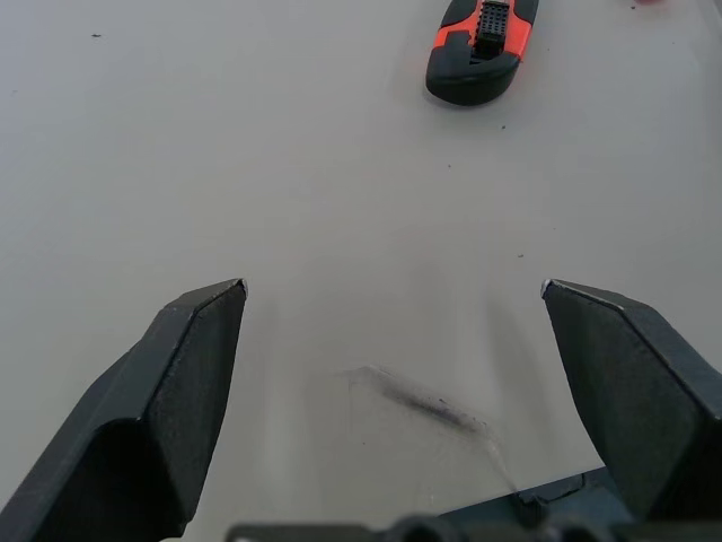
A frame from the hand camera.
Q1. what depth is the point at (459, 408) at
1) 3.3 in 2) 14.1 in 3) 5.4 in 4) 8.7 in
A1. 3

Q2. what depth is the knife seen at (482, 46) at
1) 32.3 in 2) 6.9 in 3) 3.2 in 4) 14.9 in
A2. 2

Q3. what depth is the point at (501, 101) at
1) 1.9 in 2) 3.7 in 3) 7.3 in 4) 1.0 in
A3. 3

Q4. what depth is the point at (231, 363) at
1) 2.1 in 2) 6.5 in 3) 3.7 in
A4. 3

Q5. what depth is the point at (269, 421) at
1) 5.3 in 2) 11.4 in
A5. 1

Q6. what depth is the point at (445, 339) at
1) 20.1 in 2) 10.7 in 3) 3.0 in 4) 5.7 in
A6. 4

